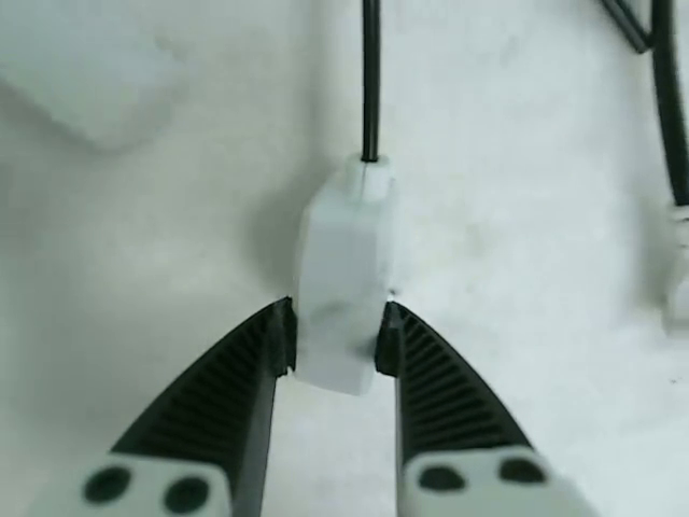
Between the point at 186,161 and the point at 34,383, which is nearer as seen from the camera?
the point at 186,161

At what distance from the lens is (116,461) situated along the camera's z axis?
0.245 feet

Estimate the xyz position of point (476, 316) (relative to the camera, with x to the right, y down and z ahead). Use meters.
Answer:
(0.041, 0.019, 0.147)

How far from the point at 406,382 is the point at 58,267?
11.4cm

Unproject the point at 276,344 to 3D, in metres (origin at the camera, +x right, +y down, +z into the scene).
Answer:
(-0.015, 0.022, 0.116)

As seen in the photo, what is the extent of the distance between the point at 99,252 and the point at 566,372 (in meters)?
0.15

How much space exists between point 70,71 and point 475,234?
107 mm

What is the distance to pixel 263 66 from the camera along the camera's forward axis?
0.12 metres

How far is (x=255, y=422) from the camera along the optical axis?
93 millimetres

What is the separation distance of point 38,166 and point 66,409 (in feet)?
0.29

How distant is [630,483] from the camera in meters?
0.17

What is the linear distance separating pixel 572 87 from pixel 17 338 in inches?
7.16

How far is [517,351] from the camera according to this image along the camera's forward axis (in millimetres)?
152

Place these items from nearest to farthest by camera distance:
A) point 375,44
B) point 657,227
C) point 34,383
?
point 375,44, point 657,227, point 34,383

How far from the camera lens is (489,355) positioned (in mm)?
153

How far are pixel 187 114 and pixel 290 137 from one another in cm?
2.7

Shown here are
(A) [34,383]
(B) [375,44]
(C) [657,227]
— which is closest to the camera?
(B) [375,44]

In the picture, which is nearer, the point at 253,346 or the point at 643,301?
the point at 253,346

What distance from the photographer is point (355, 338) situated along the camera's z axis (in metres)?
0.12

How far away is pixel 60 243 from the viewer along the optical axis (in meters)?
0.15

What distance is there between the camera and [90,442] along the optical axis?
18.0 centimetres

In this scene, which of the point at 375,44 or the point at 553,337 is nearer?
the point at 375,44

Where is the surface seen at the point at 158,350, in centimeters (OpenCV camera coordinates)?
(-5.9, 3.2, 16.1)
